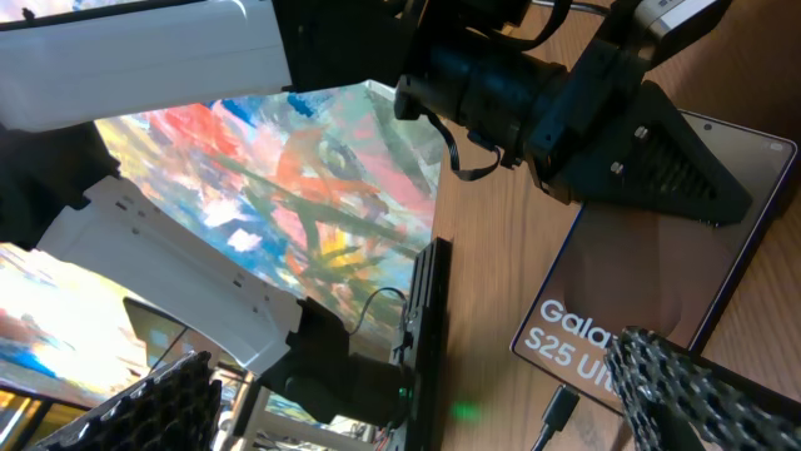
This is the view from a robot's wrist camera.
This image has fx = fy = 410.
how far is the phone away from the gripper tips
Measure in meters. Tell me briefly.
The separation between the fingertips and the phone measures 0.177 meters.
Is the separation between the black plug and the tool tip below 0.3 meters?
Yes.
